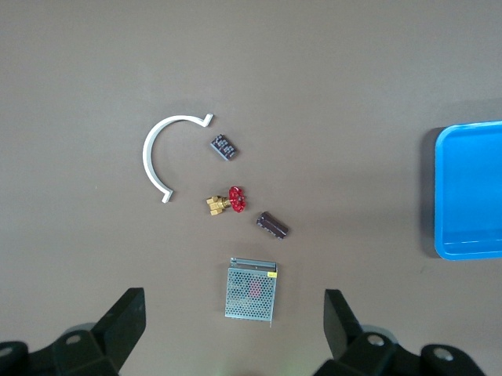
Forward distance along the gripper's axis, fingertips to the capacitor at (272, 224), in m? 0.444 m from the fingertips.
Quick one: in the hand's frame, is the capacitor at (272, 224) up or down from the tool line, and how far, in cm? It's 4.3 cm down in the gripper's frame.
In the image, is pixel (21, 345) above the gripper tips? No.
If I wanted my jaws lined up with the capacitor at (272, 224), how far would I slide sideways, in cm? Maybe 4.8 cm to the right.
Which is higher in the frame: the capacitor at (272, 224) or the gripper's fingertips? In the frame, the capacitor at (272, 224) appears higher than the gripper's fingertips.
